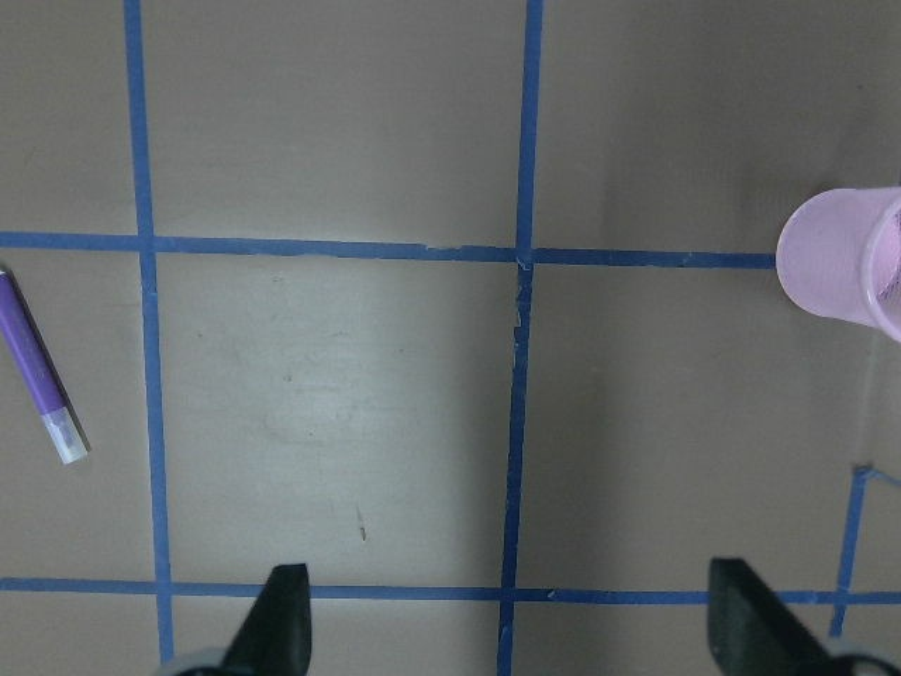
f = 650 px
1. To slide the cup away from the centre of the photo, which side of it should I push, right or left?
left
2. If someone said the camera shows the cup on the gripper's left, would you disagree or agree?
disagree
